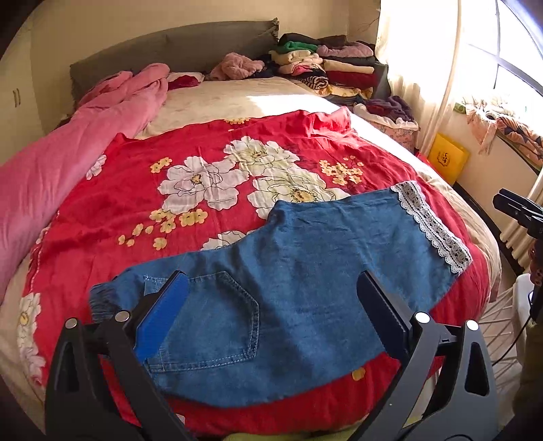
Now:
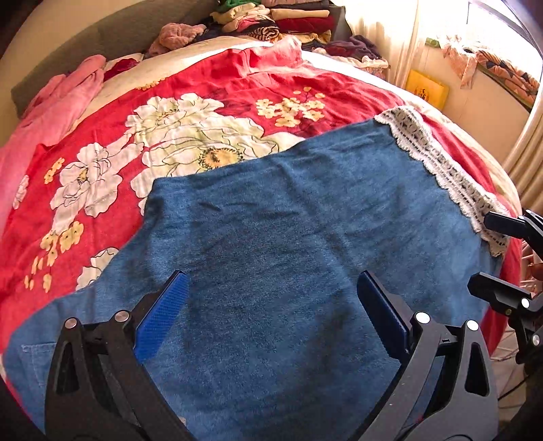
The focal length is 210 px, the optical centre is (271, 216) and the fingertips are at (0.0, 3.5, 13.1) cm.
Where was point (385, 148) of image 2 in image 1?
[392, 206]
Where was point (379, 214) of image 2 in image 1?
[383, 239]
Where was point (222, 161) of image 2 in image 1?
[305, 198]
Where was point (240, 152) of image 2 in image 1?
[314, 195]
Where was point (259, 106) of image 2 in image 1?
[322, 165]
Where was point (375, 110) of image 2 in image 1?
[393, 180]
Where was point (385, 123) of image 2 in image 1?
[396, 192]
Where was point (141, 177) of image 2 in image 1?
[254, 195]
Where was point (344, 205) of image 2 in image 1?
[368, 230]
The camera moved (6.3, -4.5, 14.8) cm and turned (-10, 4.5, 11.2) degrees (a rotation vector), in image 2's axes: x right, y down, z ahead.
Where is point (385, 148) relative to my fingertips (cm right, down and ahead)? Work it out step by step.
In image 1: (392, 206)
Lens distortion: too large to triangulate
Depth: about 17.2 cm
Right of the camera: about 10.9 cm
Down from the camera: about -6.5 cm
Offset = (right, down, depth) - fingertips = (10.9, -6.5, 17.2) - (0.0, 3.5, 13.1) = (10.9, -10.0, 4.1) cm
Between the fingers? no
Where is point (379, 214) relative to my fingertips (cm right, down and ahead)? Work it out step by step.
In image 1: (383, 239)
Lens distortion: noticeable, but triangulation still works here
Without the rotation = (383, 239) rotated by (10, -4.5, -11.2) degrees = (362, 182)
Parallax in y = 182 - 214 = -32 px
Pixels from centre = 182 - 216 = -34 px
Depth = (focal length * move down - pixels from centre * move ahead) / parallax = (210 * (-4.5) - (-34) * 14.8) / (-32) = (-945 - (-503.2)) / (-32) = -441.8 / (-32) = 13.8 cm
Right of the camera: about 7.9 cm
Down from the camera: about -0.1 cm
Offset = (right, down, depth) - fingertips = (7.9, -0.1, 13.8) - (0.0, 3.5, 13.1) = (7.9, -3.6, 0.7) cm
Between the fingers? no
